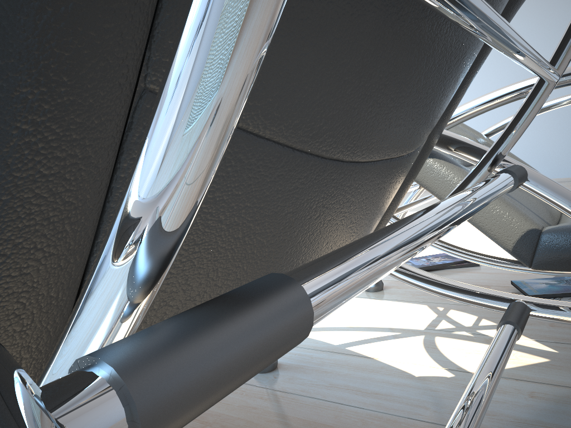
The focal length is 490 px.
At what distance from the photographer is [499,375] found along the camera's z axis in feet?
1.80

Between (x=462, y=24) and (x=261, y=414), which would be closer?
(x=462, y=24)

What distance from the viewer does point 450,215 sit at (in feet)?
1.24

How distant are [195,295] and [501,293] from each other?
0.59 m

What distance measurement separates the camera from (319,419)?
106cm

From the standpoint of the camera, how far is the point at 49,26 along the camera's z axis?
183 millimetres

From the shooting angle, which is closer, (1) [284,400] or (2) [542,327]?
(1) [284,400]

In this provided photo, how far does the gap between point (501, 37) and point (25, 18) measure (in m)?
0.27

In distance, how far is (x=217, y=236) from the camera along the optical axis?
332 millimetres

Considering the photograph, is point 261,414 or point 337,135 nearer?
point 337,135

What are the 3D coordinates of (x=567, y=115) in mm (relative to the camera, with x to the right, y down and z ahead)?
(2869, -1002, 5033)

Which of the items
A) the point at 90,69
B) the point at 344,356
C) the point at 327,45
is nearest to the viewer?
the point at 90,69

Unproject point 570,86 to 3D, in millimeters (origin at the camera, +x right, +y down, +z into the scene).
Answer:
(2873, -1283, 4980)

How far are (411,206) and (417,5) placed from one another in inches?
38.9

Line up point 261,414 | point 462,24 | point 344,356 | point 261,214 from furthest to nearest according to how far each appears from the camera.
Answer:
point 344,356 → point 261,414 → point 261,214 → point 462,24

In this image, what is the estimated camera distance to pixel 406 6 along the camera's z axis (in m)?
0.31

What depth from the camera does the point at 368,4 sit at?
0.29 m

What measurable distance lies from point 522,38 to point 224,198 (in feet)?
0.83

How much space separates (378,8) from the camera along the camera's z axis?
0.98ft

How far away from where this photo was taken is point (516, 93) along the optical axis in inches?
35.5

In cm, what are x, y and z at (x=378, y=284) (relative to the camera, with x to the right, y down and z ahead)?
(37, 28, 195)

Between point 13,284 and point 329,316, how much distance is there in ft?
5.03

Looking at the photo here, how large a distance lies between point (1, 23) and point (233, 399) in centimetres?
114
